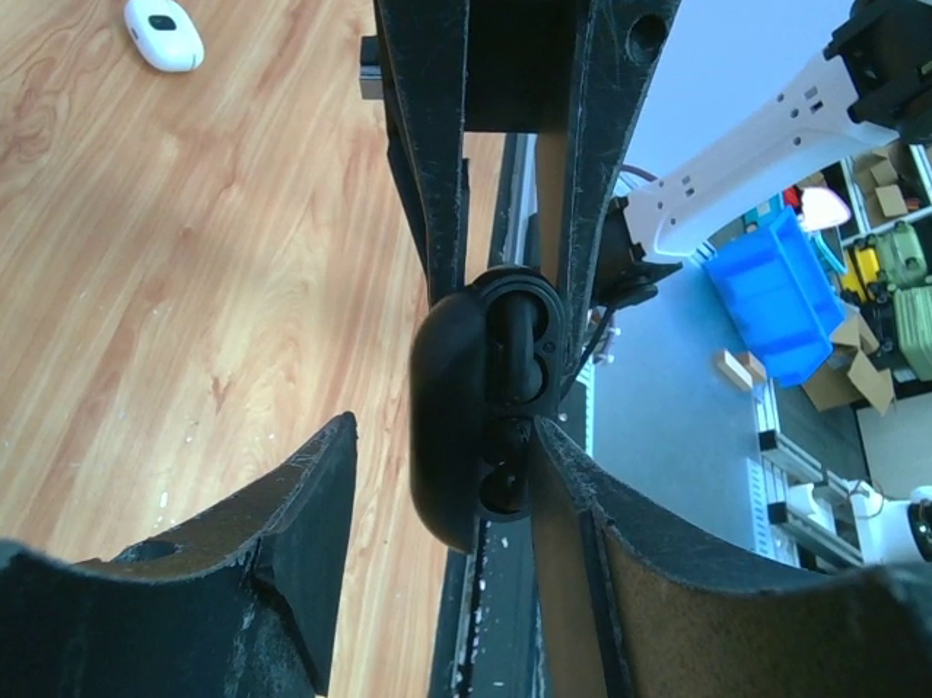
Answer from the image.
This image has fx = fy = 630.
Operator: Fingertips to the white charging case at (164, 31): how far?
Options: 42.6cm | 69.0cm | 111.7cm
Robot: 42.6cm
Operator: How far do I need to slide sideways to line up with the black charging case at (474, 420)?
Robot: Right: 0.7cm.
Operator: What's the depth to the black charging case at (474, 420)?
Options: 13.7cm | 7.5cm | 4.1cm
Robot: 13.7cm
